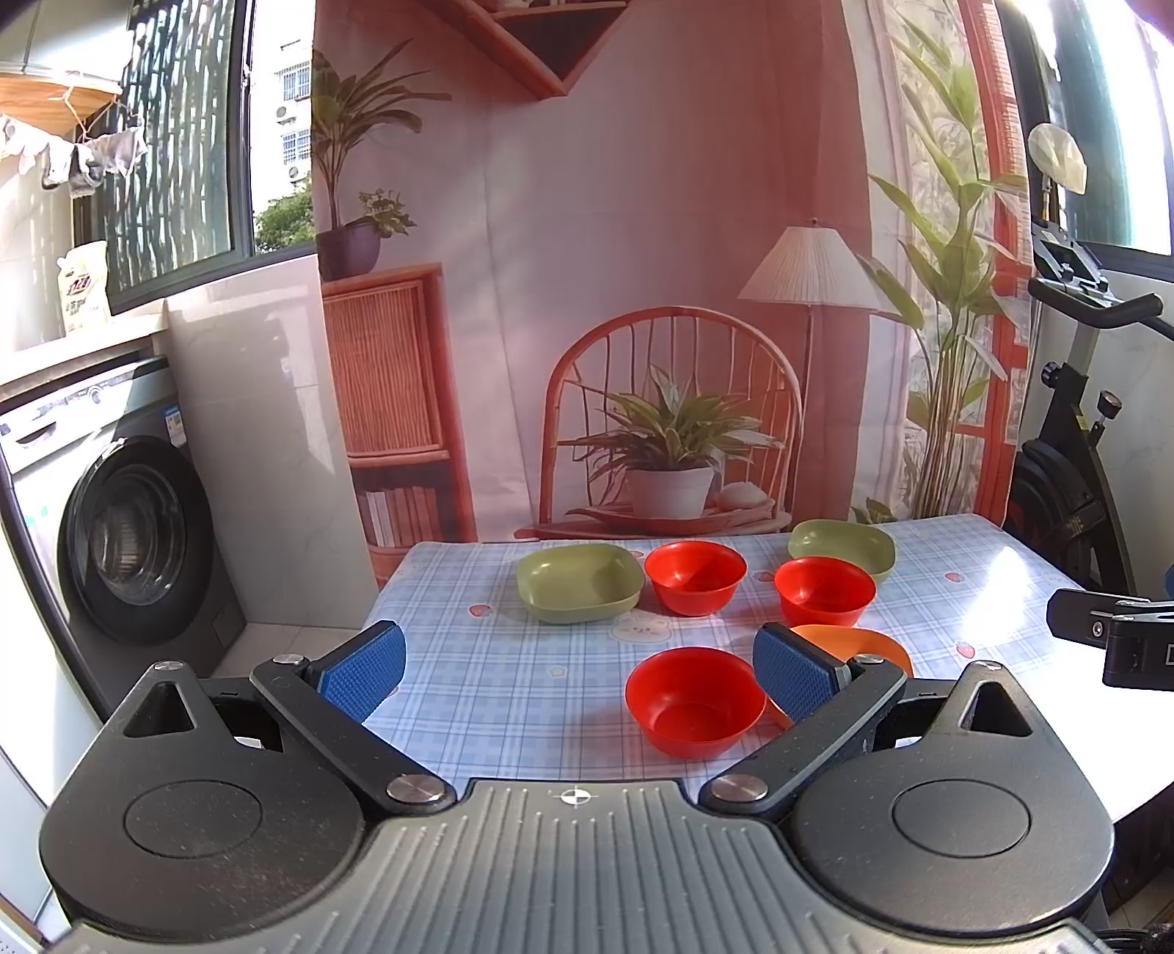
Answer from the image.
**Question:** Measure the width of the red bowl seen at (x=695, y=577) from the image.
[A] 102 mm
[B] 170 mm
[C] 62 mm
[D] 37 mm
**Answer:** [A]

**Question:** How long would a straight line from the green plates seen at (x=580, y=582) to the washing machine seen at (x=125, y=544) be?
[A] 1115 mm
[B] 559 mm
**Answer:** [A]

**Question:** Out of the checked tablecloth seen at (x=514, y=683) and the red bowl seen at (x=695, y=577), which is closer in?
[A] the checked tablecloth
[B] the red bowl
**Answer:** [A]

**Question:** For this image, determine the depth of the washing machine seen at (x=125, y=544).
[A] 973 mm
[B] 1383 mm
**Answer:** [A]

